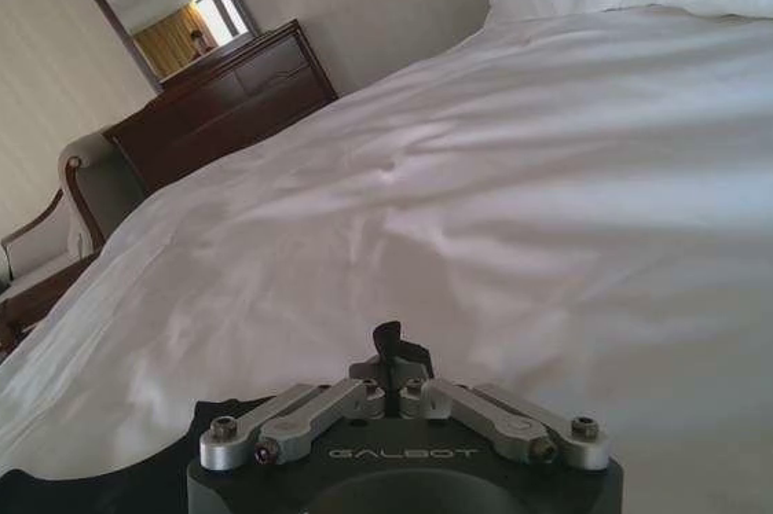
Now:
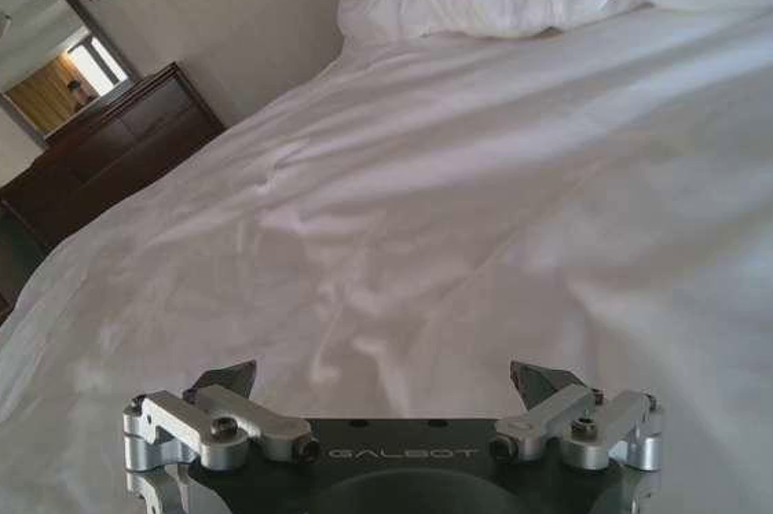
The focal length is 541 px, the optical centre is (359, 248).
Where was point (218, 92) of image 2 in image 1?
[334, 57]
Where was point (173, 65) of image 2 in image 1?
[294, 22]
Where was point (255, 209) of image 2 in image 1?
[377, 202]
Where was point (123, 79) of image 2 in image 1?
[243, 32]
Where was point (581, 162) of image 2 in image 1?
out of view
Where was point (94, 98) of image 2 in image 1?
[212, 48]
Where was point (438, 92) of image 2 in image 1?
[663, 82]
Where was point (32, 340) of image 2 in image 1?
[102, 305]
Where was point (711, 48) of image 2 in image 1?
out of view
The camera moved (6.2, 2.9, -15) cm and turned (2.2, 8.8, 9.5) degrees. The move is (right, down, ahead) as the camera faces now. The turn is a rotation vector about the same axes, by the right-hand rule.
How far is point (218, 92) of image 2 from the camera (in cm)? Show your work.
In image 1: (334, 57)
Lens distortion: small
Without the rotation = (334, 57) rotated by (-2.2, -8.8, -9.5) degrees = (221, 90)
Disparity in x = 221 - 218 = 3 px, too small to triangulate
Depth by eye ≈ 325.7 cm
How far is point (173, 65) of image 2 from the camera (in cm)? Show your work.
In image 1: (294, 22)
Lens distortion: small
Without the rotation = (294, 22) rotated by (-2.2, -8.8, -9.5) degrees = (173, 59)
Disparity in y = 59 - 65 = -6 px, too small to triangulate
Depth by eye ≈ 272.8 cm
